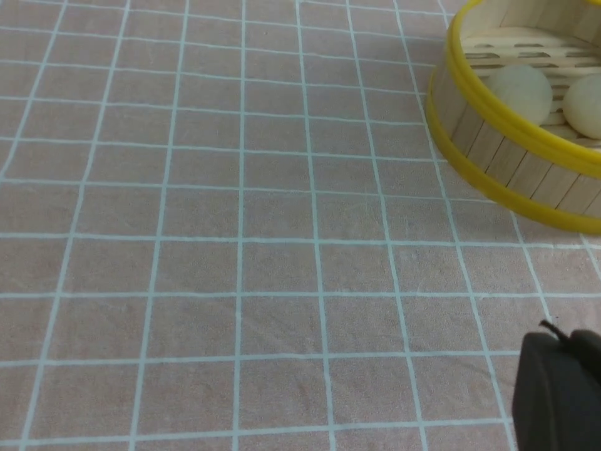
**Is distance camera to the point at (82, 370) smaller than 500 mm?**
yes

**How far away does the point at (300, 60) sit from the point where this was shot?**
486 mm

**Which is nearer to us in this shot, the point at (143, 287) or the point at (413, 124)?**
the point at (143, 287)

**Could you estimate how far the point at (465, 379) is from the camera?**
314 mm

**Estimate depth: the point at (272, 403).**
293 mm

**What distance is the point at (367, 342) from the camera at?**
322 mm

